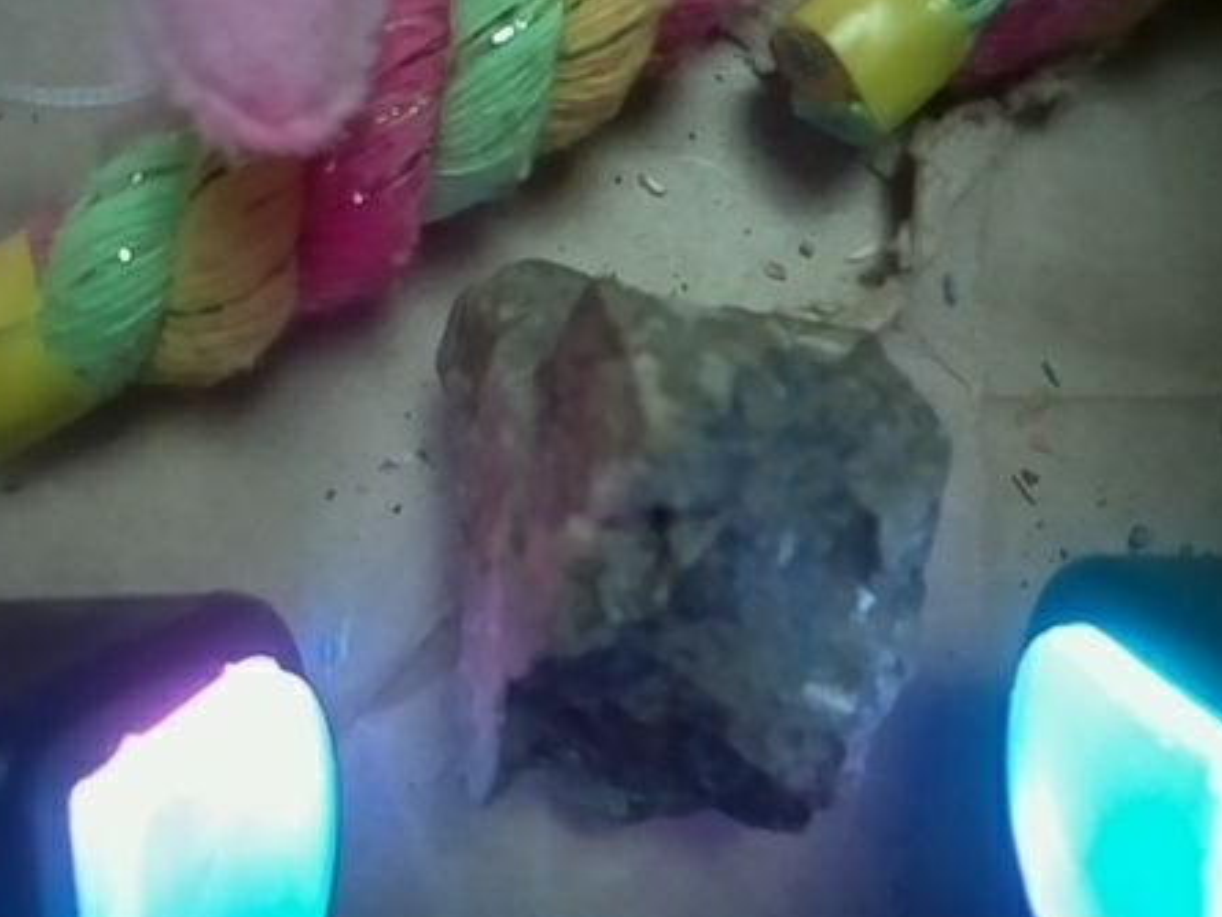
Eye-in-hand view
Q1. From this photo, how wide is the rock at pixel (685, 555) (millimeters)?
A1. ~30 millimeters

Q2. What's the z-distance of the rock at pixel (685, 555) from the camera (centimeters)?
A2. ~4.7 centimeters

